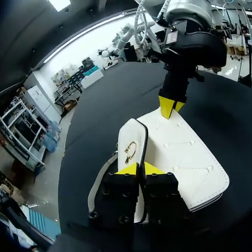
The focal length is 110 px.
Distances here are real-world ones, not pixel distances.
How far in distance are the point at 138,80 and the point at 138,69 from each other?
25.5 centimetres

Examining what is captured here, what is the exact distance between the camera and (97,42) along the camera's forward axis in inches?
159.29

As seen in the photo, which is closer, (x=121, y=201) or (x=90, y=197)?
(x=121, y=201)

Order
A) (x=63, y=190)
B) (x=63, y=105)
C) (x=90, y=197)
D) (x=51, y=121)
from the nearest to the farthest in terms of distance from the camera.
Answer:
(x=90, y=197) → (x=63, y=190) → (x=51, y=121) → (x=63, y=105)

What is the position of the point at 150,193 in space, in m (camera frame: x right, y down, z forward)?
(0.016, 0.049, 0.067)

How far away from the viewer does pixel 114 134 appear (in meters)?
0.341

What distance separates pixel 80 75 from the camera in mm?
4420

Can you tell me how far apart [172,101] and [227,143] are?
13.9 cm

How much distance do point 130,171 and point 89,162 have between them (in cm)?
24.7

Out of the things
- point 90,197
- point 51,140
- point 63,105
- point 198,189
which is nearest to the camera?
point 198,189

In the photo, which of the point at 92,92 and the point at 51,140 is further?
the point at 51,140

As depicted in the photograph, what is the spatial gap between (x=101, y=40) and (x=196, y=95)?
5616 mm

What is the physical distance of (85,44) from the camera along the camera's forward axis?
3992 mm

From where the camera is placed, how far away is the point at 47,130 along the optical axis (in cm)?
281.6

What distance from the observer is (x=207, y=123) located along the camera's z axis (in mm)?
199

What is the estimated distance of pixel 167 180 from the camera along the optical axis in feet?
0.244

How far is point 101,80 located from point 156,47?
1.317 metres

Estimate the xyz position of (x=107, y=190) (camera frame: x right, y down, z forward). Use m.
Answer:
(-0.015, 0.049, 0.073)

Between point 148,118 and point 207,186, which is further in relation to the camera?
point 148,118

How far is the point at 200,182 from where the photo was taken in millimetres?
88

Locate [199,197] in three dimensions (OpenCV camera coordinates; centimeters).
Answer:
(7.3, 7.5, 7.9)

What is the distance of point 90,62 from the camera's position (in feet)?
14.117

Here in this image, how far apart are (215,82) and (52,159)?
3.145 m
